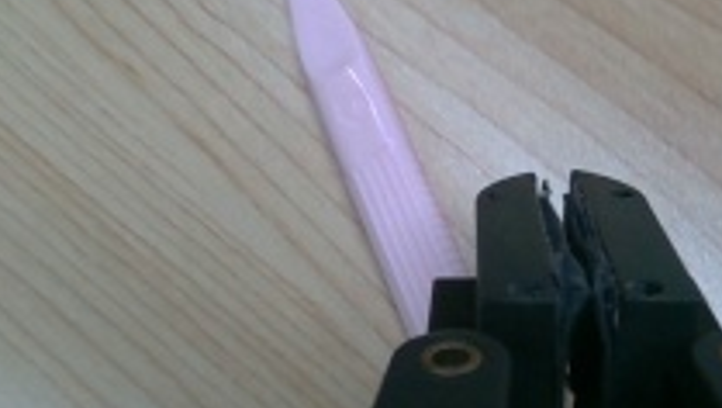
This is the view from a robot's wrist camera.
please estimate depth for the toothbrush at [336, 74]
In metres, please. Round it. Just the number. 0.14
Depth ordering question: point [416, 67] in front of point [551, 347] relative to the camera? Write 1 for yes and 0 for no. 0
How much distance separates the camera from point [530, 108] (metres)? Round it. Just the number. 0.13
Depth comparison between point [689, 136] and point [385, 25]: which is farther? point [385, 25]
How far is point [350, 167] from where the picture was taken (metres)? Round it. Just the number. 0.14
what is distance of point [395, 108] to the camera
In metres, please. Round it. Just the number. 0.14
